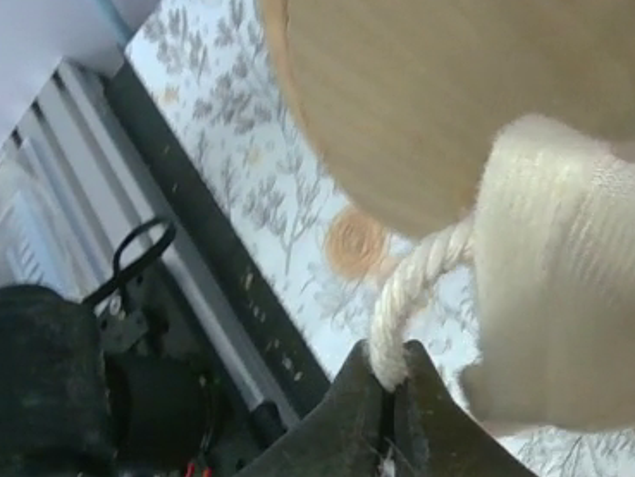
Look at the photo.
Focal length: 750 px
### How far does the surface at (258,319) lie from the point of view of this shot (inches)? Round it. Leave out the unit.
17

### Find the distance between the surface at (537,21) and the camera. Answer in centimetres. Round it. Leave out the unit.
17

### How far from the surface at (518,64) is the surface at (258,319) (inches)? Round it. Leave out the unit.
11

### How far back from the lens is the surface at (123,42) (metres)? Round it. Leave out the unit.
0.57

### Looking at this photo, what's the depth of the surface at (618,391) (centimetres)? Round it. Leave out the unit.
13

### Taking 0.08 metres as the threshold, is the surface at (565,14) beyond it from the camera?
yes

